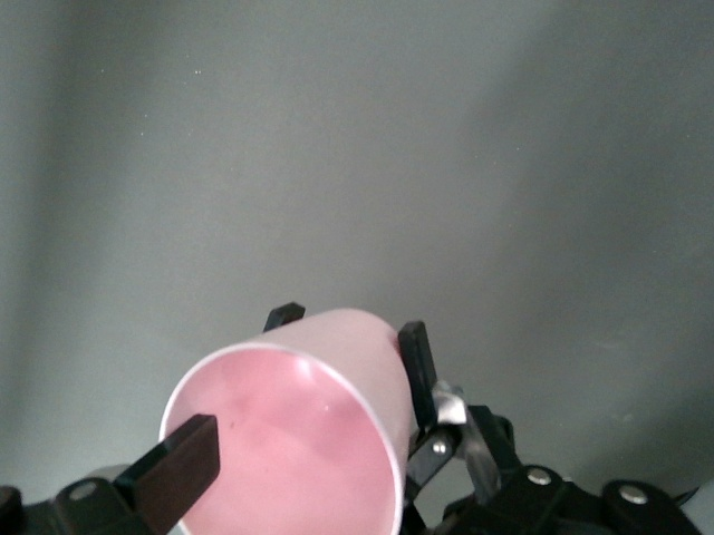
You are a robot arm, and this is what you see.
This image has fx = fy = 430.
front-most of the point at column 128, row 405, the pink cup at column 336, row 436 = pink cup at column 336, row 436
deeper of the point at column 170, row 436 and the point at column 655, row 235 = point at column 655, row 235
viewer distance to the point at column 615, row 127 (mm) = 440
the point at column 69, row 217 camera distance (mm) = 560
